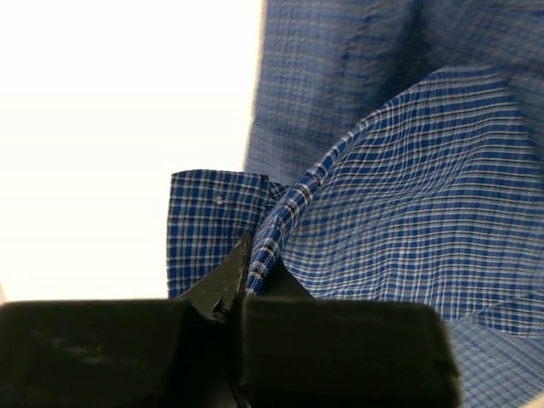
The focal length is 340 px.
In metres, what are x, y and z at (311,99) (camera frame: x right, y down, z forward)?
(0.026, -0.072, 0.221)

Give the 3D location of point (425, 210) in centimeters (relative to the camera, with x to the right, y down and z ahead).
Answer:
(8.9, 0.2, 19.2)

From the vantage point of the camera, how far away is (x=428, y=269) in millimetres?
199

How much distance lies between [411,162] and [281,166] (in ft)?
0.356

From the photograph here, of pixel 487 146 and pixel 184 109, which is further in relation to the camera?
pixel 184 109

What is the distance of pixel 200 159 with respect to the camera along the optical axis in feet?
0.950

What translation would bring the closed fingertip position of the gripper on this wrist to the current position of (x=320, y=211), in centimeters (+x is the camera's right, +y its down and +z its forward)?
(3.1, -1.5, 2.1)

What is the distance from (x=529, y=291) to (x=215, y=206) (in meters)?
0.204

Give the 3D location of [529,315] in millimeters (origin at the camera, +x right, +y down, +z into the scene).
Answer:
(167, 71, 215)

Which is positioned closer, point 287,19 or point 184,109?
point 287,19

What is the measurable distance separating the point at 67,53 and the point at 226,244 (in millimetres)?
245

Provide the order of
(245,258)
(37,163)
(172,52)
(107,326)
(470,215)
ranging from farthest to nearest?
(37,163) → (172,52) → (470,215) → (245,258) → (107,326)

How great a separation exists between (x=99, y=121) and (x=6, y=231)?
0.264 meters

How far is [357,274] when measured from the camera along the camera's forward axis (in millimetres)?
192

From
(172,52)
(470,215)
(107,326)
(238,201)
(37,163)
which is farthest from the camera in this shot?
(37,163)

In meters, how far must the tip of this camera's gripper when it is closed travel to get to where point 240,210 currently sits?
0.020

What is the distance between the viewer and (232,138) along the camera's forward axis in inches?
10.60

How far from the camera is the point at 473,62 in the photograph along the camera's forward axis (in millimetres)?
181

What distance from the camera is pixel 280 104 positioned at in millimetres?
236

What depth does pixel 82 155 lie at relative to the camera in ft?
1.092

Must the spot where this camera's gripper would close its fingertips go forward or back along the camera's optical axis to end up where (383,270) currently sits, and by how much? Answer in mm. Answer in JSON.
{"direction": "forward", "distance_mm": 47}

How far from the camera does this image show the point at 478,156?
18.4 cm

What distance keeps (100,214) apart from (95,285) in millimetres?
126

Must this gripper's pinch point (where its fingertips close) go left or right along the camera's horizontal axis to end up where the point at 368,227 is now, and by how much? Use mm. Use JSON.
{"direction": "right", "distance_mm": 60}

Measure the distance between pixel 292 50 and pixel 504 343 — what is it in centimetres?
28.1

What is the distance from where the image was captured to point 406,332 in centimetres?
3.2

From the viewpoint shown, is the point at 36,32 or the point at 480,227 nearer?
the point at 480,227
